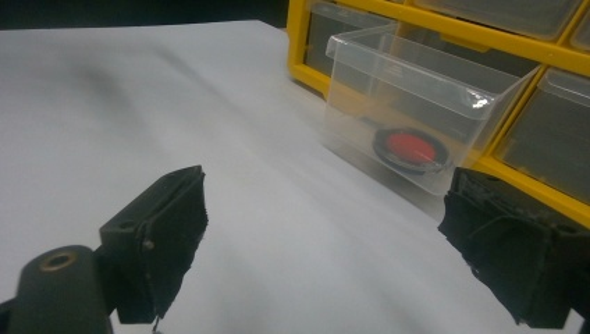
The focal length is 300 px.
* **viewer distance to the surface at (135, 150):** 251 millimeters
* **the surface at (301, 132) distance from viewpoint:** 304 millimeters
* **depth order the disc near (411, 149) vs the surface at (313, 146) - farther:** the surface at (313, 146)
* **closer to camera (the surface at (163, 21) vs the surface at (379, 248)):** the surface at (379, 248)
* **camera range to the surface at (351, 63):** 211 millimeters
